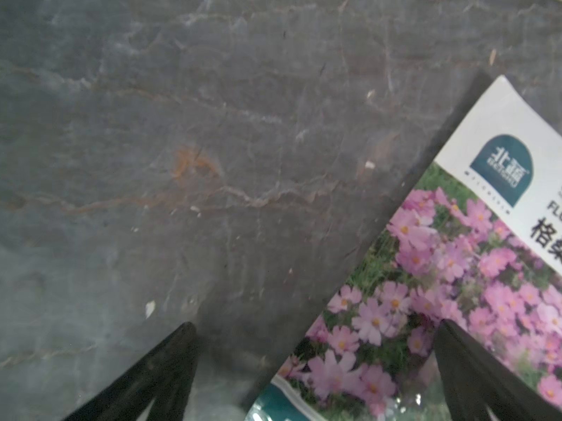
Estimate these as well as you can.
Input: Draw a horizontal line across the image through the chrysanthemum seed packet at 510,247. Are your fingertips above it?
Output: No
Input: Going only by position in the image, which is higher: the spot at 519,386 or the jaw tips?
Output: The jaw tips
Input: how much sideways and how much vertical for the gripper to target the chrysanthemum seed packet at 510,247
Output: Right by 0.086m; up by 0.026m
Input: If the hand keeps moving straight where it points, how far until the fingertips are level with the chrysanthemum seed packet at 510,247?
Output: 0.021m
